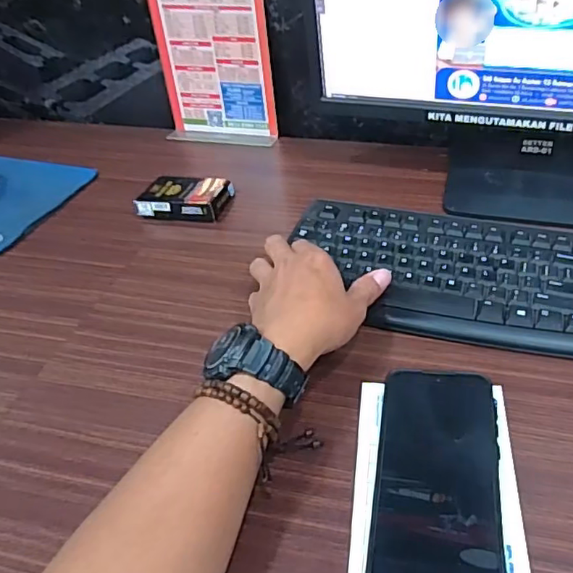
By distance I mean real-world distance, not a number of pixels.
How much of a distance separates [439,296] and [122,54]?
0.585m

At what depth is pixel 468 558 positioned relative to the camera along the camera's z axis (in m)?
0.303

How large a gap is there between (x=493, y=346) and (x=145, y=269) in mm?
345

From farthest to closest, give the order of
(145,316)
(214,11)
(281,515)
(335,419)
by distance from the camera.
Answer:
(214,11), (145,316), (335,419), (281,515)

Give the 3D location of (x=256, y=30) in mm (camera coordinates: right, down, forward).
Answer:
(-31, -317, 679)

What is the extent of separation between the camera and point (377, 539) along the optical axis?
1.053 feet

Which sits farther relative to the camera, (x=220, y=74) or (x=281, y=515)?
(x=220, y=74)

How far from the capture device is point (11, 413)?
1.523 ft

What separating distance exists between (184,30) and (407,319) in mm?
499

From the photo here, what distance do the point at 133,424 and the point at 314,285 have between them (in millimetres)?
174

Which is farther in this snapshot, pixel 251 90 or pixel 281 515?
pixel 251 90

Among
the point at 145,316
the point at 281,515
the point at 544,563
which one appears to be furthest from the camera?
the point at 145,316

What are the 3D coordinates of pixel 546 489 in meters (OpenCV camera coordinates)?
(0.173, 0.134, 0.336)

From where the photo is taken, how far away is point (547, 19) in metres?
0.466

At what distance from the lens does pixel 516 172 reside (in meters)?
0.579

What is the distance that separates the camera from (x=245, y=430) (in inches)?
12.84

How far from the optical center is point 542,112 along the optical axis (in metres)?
0.519

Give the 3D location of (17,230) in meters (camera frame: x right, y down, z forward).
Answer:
(-0.288, -0.062, 0.652)

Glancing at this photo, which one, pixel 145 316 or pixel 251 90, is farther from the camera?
pixel 251 90

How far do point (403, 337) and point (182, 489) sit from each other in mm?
226

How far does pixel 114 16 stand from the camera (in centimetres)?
75.2

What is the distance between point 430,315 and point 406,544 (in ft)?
0.623

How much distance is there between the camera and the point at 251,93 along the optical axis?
0.732m
